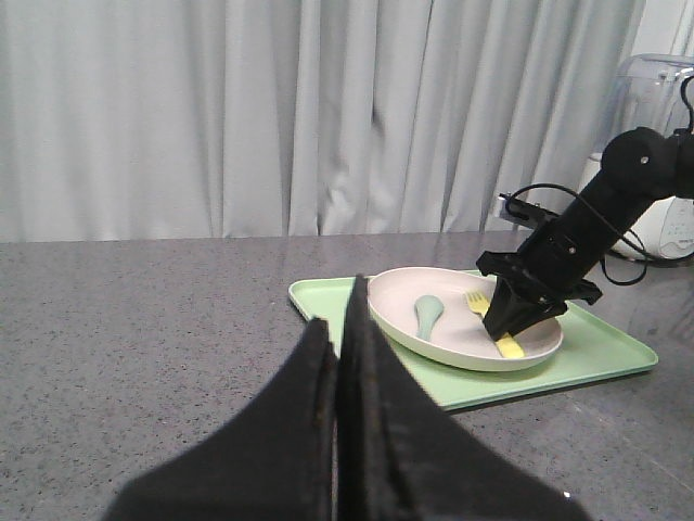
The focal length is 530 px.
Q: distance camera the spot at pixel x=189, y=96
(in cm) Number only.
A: 73.3
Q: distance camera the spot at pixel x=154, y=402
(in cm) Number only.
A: 43.9
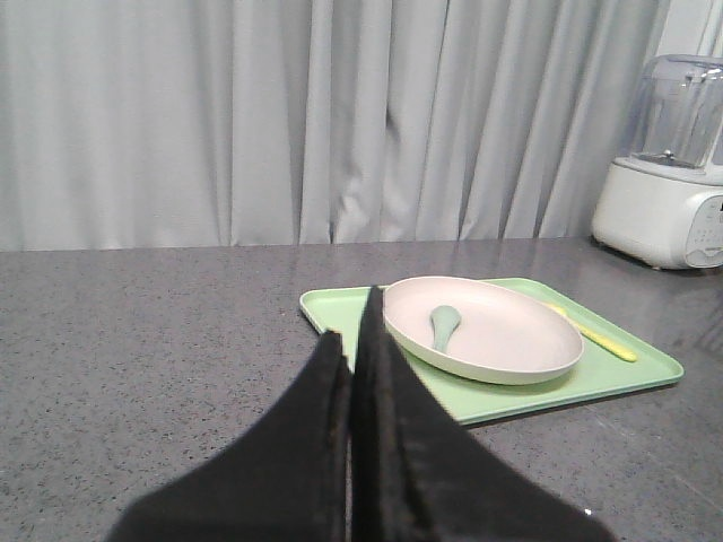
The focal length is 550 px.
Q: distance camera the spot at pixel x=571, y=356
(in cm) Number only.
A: 58.4
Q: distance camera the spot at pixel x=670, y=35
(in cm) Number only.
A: 103.6
